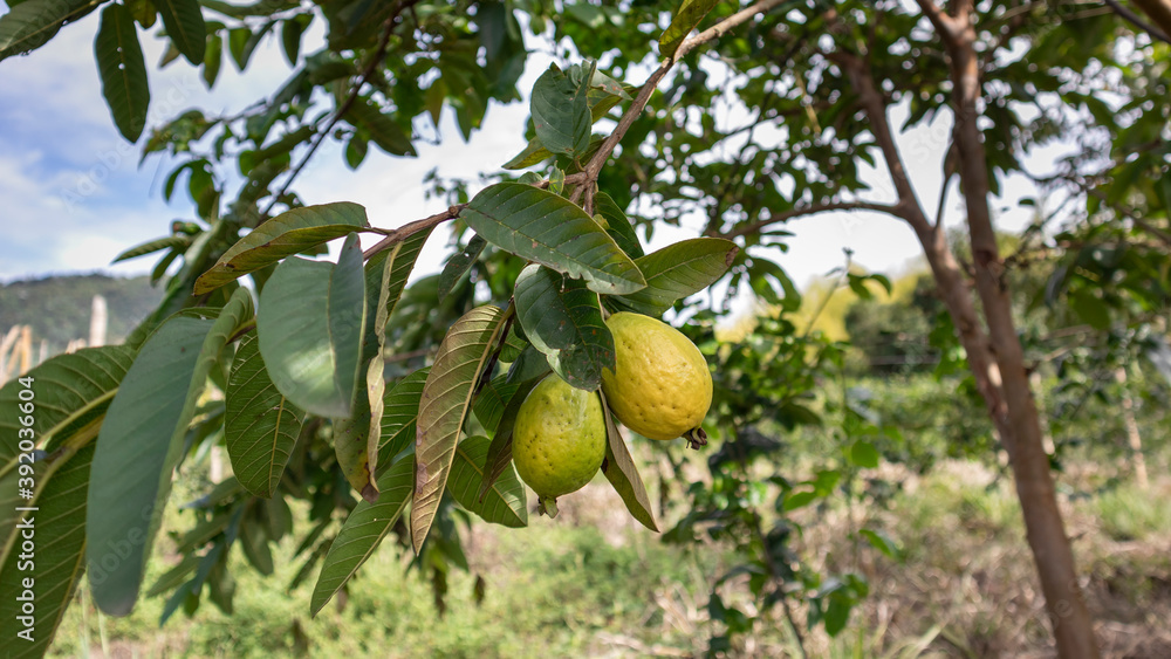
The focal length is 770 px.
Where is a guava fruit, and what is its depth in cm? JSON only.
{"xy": [557, 440], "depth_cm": 40.0}
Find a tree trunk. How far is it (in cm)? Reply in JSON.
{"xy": [1132, 431], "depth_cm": 325.8}
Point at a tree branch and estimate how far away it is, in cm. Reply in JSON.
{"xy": [444, 217], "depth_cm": 40.3}
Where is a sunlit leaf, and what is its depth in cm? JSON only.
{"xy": [449, 409], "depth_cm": 37.8}
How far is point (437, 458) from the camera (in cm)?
37.3
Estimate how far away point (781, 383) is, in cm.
129.1
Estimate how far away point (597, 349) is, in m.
0.38
